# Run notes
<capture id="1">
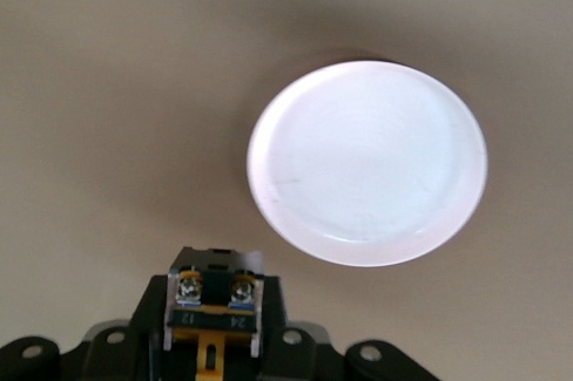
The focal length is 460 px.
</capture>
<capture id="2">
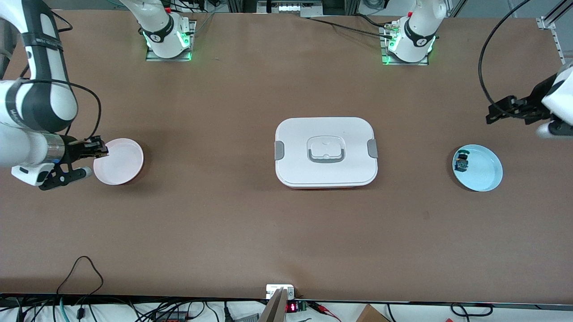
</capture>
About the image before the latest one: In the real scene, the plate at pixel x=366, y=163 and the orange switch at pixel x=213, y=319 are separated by 0.280 m, point to point.
